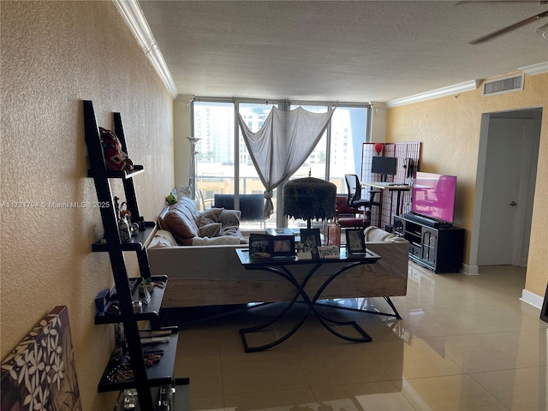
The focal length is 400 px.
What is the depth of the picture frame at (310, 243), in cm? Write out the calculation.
Edge pixels: (310, 228), (312, 258)
Physical span ≈ 24.5 cm
Span in pixels = √((312 − 310)² + (258 − 228)²) = 30 px
Depth = focal length × physical span / span in pixels = 400 × 24.5 / 30 = 326.7 cm
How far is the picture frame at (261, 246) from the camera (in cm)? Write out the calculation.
Edge pixels: (259, 233), (259, 259)
Physical span ≈ 20.4 cm
Span in pixels = 259 − 233 = 26 px
Depth = focal length × physical span / span in pixels = 400 × 20.4 / 26 = 313.8 cm
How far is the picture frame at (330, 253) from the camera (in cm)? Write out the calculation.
Edge pixels: (318, 252), (340, 251)
Physical span ≈ 17.3 cm
Span in pixels = √((340 − 318)² + (252 − 251)²) = 22 px
Depth = focal length × physical span / span in pixels = 400 × 17.3 / 22 = 314.5 cm
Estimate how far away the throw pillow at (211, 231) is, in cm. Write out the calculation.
Edge pixels: (198, 232), (220, 229)
Physical span ≈ 28.5 cm
Span in pixels = √((220 − 198)² + (232 − 229)²) = 22 px
Depth = focal length × physical span / span in pixels = 400 × 28.5 / 22 = 518.2 cm
